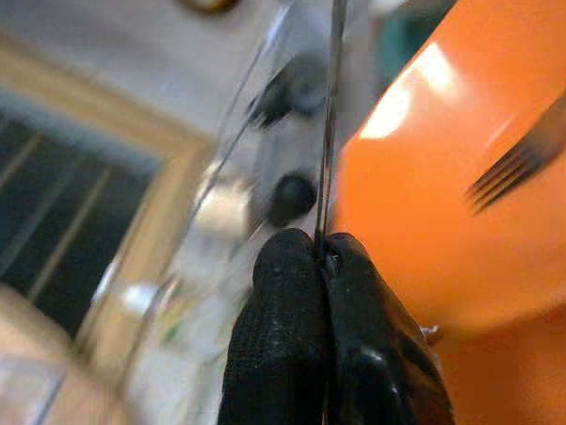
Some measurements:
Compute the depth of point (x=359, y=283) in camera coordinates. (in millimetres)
approx. 70mm
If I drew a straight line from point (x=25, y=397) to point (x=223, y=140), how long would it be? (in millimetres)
approx. 475mm
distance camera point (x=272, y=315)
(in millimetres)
approx. 62mm
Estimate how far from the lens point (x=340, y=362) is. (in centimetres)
approx. 6.0cm
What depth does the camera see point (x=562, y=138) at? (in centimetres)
approx. 17.3cm
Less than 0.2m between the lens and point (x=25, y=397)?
no
